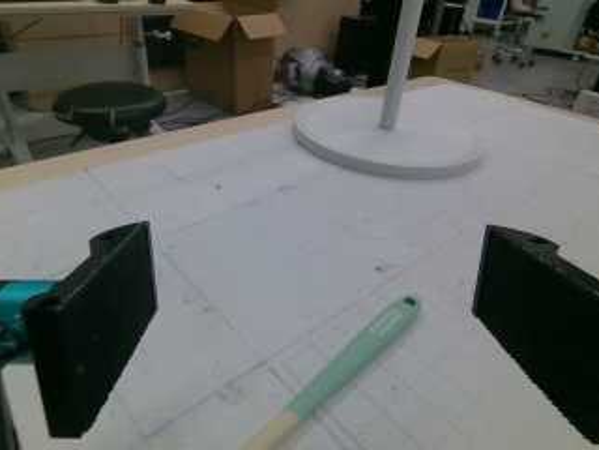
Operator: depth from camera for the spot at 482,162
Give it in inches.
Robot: Estimated at 17.0 in.
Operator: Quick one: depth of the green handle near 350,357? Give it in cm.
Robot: About 20.5 cm from the camera.
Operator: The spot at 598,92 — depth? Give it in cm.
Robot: The spot at 598,92 sits about 277.4 cm away.
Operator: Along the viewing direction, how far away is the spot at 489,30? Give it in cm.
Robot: Maybe 476.0 cm.
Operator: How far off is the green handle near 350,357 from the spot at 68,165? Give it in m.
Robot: Estimated: 0.301 m.
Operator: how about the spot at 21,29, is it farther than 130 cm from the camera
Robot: Yes.
